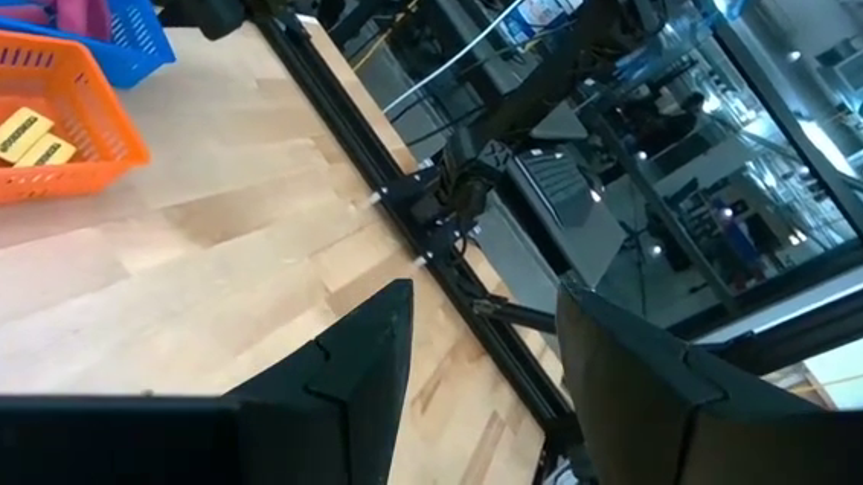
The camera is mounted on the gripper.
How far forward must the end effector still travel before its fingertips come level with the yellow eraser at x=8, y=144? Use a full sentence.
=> The remaining forward travel before the fingers are even with the yellow eraser at x=8, y=144 is 24.0cm.
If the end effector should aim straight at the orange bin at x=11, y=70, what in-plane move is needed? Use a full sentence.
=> Along its own axes, the gripper should go toward the orange bin at x=11, y=70 by 32.3cm to the left and 3.3cm up.
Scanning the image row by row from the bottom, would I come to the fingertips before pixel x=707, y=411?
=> No.
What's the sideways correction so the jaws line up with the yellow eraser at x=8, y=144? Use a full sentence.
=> The lateral move that lines the hand up with the yellow eraser at x=8, y=144 is 31.1cm to the left.
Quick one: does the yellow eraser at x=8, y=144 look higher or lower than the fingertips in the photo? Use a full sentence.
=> The yellow eraser at x=8, y=144 is higher in the photo.
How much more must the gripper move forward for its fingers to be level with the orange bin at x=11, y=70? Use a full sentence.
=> The axial distance from the jaws to the orange bin at x=11, y=70 is 27.4cm.
